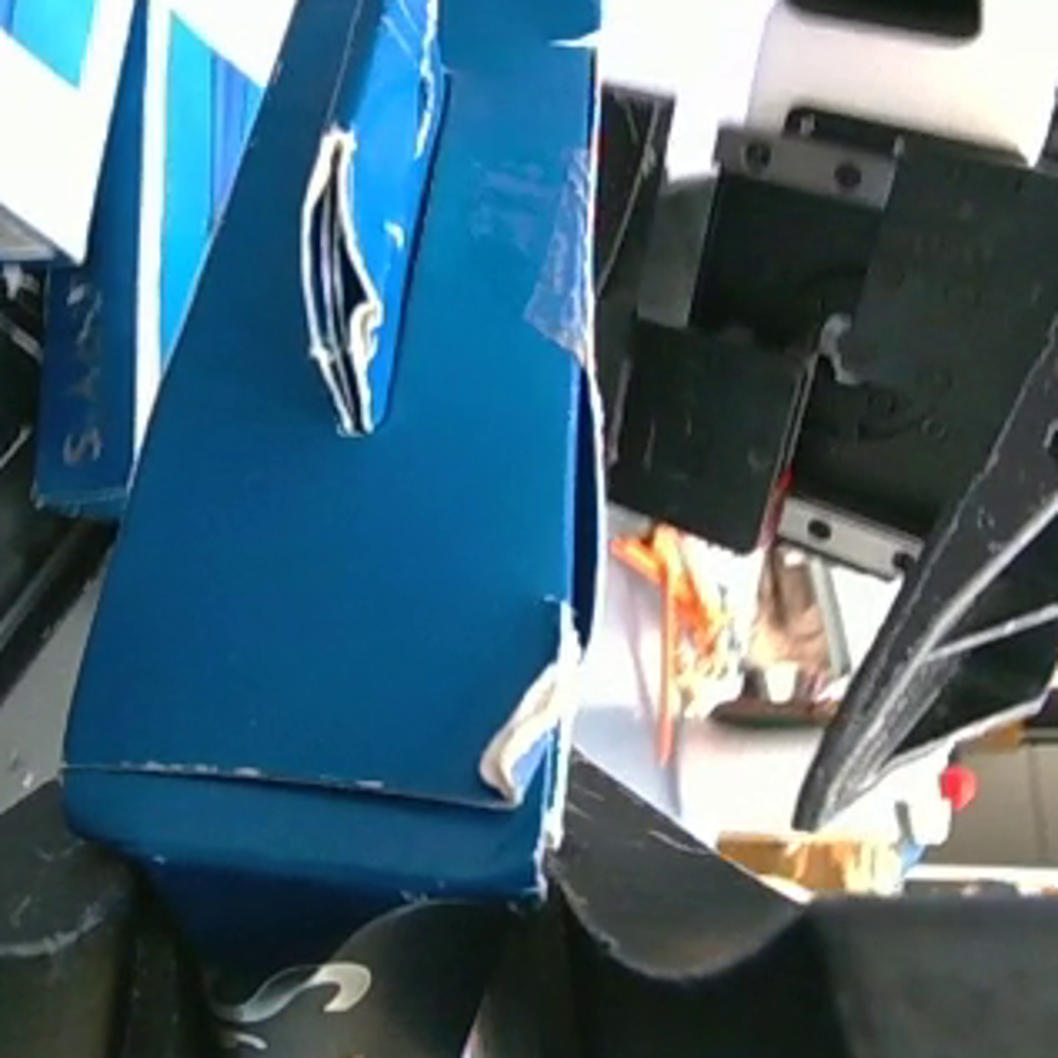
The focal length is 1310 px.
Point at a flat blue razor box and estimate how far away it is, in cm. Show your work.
Pixel: (338, 452)
Endpoints: (119, 540), (582, 643)
Span in the image = √((582 - 119)² + (643 - 540)²) = 474 px
Real span ≈ 3.5 cm
Depth = focal length × real span / span in the image = 1310 × 3.5 / 474 = 9.7 cm
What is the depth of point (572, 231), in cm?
11.9
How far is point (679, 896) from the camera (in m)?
0.077
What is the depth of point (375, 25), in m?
0.116
